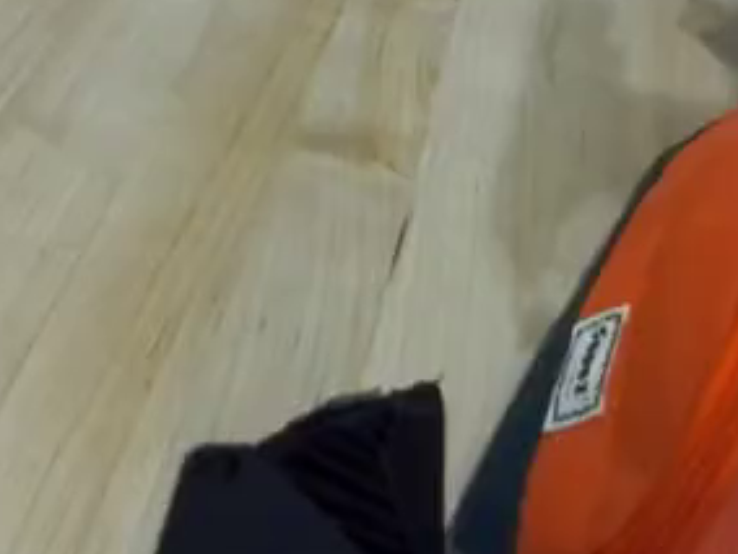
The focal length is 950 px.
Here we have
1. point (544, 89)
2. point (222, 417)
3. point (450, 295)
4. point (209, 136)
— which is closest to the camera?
point (222, 417)

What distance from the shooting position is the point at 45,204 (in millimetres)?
305

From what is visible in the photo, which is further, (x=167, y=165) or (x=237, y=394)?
(x=167, y=165)

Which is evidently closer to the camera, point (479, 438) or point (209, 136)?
point (479, 438)

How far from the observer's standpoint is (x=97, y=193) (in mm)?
311

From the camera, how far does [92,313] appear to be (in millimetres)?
282

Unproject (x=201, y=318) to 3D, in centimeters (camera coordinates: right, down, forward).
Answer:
(-5.0, 1.3, 28.7)

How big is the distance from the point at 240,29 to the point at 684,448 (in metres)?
0.252

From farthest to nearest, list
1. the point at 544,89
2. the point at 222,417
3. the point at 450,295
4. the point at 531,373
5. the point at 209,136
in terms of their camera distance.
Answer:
the point at 544,89
the point at 209,136
the point at 450,295
the point at 531,373
the point at 222,417

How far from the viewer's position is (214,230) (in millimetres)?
310

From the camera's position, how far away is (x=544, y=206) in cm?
34.6

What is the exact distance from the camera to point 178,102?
1.133 feet

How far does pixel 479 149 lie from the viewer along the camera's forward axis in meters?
0.359

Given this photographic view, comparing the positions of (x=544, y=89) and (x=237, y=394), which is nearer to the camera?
(x=237, y=394)

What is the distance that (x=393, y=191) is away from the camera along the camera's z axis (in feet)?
1.104

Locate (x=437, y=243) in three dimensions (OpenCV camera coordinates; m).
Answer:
(0.024, -0.011, 0.324)

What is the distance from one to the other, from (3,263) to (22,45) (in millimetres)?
100

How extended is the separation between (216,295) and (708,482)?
15.9cm

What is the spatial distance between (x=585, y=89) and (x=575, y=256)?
0.097 metres

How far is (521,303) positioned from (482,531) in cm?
9.1

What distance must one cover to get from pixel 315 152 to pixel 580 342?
13.2 centimetres

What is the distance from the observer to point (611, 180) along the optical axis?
36.2 cm

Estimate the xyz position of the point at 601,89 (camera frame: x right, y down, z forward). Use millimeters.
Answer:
(98, -79, 398)
